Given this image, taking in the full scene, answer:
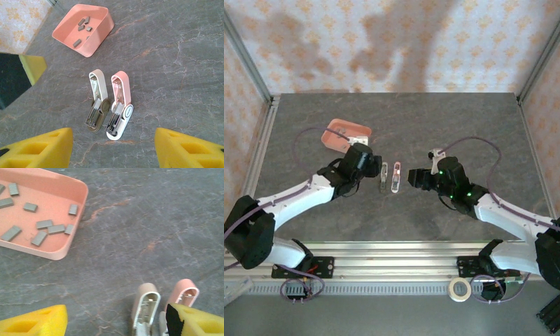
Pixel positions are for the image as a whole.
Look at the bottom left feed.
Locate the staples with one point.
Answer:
(44,224)

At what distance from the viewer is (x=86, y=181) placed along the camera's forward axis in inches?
12.04

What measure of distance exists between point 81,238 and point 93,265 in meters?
0.050

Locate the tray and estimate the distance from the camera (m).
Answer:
[57, 254], 0.206 m

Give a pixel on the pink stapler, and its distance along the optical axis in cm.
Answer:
(185, 294), 18.1 cm

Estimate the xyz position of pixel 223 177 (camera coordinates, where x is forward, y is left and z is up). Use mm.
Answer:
(378, -275, 183)

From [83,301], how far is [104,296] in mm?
30

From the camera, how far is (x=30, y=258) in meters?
0.227

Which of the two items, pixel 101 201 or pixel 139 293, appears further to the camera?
pixel 101 201

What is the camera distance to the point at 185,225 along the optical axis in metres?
0.297

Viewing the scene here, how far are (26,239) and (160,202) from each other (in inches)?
10.04

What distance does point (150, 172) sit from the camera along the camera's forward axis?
1.132ft

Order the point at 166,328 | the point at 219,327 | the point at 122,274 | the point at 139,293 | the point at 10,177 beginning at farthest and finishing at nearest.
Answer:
the point at 10,177, the point at 122,274, the point at 166,328, the point at 139,293, the point at 219,327

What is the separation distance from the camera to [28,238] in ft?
0.780

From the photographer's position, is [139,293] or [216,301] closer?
[139,293]

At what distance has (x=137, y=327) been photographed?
18.7 cm

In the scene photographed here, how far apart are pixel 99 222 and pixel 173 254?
0.457ft

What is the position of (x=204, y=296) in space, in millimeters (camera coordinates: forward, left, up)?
(241, -148, -71)

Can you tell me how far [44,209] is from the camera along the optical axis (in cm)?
26.3

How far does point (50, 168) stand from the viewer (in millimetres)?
307
